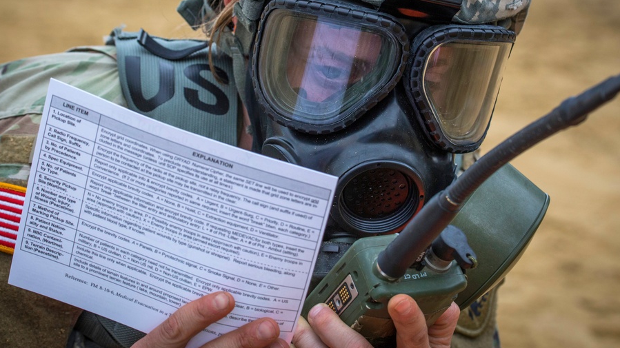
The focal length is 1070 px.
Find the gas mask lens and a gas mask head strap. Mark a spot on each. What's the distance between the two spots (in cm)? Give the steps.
Gas mask lens: at (325, 63), depth ≈ 71.4 cm
Gas mask head strap: at (247, 13), depth ≈ 75.5 cm
Difference across the image ≈ 6.6 cm
Depth difference = 75.5 − 71.4 = 4.1 cm
Distance = √(difference across the image² + depth difference²) = √(6.6² + 4.1²) = 7.8 cm
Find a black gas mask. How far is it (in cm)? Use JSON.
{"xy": [372, 103], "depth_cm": 71.1}
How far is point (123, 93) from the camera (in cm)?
77.9
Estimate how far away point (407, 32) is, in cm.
71.3
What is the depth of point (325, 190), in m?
0.60
